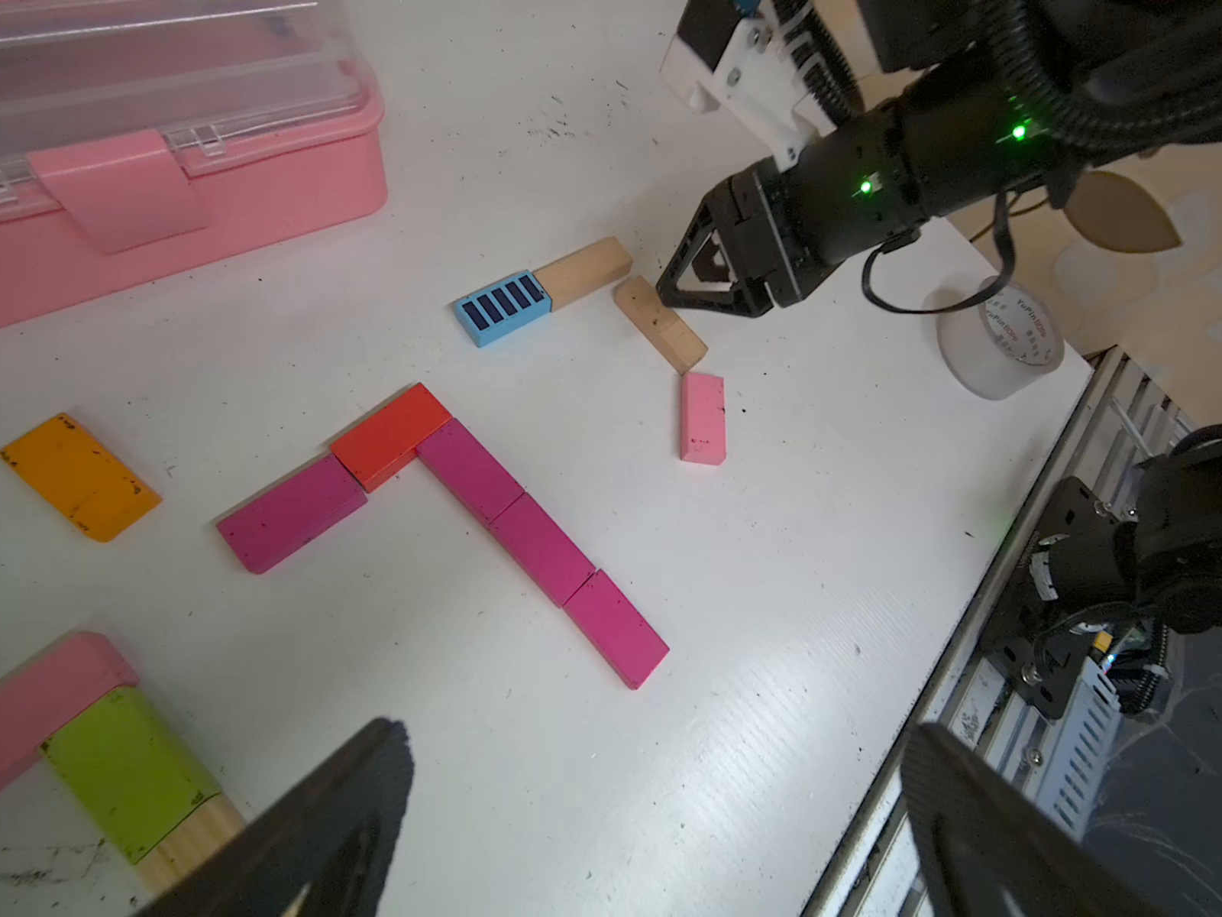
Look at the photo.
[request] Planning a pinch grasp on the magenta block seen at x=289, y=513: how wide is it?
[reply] approx. 3.3 centimeters
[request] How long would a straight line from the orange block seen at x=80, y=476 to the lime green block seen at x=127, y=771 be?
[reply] approx. 12.8 centimeters
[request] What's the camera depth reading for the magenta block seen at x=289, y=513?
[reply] approx. 26.1 centimeters
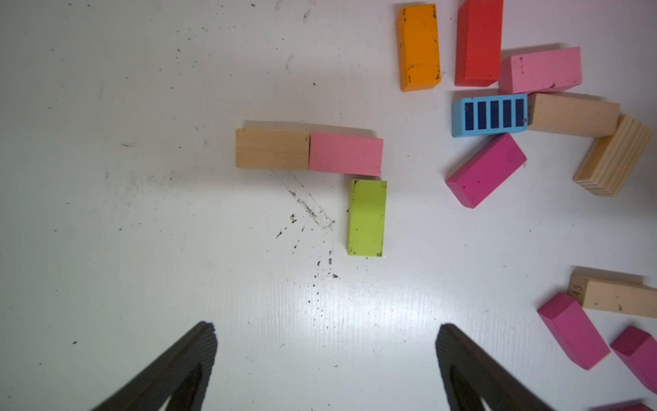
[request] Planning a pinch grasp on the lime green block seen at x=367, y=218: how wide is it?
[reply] approx. 3.1 centimeters
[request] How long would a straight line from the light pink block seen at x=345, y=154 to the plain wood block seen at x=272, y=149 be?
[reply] approx. 5.9 centimeters
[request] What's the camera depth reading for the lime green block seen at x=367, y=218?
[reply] approx. 18.9 centimeters
